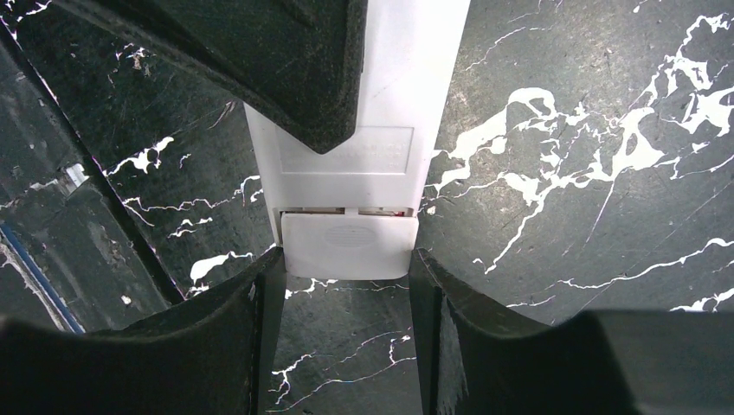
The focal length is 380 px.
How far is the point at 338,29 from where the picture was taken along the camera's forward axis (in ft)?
0.243

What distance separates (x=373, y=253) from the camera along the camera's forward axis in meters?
0.144

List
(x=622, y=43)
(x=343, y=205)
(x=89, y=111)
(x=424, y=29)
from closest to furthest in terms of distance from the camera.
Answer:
(x=424, y=29)
(x=343, y=205)
(x=622, y=43)
(x=89, y=111)

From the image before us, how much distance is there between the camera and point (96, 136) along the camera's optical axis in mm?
189

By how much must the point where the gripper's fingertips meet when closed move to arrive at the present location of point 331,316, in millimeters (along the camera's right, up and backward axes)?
(-12, -40, -56)

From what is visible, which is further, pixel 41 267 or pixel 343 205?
pixel 41 267

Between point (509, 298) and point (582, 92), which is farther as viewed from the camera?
point (509, 298)

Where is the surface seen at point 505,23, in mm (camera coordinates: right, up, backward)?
(60, 81, -161)

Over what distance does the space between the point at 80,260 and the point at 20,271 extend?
1.41 inches

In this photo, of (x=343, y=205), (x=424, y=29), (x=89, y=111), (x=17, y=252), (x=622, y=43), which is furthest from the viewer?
(x=17, y=252)

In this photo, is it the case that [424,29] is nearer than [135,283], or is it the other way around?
[424,29]

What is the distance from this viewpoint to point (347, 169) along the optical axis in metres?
0.114

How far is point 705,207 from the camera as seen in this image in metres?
0.174

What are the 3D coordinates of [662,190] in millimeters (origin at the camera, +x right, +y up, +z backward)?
(138, 10, -174)

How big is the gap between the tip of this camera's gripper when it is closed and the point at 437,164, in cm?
6.4

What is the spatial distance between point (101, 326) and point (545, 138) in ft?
0.873

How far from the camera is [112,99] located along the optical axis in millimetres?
183

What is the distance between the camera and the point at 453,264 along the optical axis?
0.629ft

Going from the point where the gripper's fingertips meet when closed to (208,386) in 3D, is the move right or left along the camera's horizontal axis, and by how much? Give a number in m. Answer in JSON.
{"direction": "left", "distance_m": 0.024}

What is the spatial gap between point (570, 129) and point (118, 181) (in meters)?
0.225

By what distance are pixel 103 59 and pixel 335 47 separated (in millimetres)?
162

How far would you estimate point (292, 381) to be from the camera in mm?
219

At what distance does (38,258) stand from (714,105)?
1.150 feet

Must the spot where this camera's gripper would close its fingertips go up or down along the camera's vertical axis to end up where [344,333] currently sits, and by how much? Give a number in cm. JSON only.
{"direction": "down", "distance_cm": 5.0}

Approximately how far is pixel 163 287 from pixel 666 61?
0.272 metres

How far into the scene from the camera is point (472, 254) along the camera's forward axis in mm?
189

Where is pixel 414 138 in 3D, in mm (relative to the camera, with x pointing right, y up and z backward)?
(13, 20, -106)
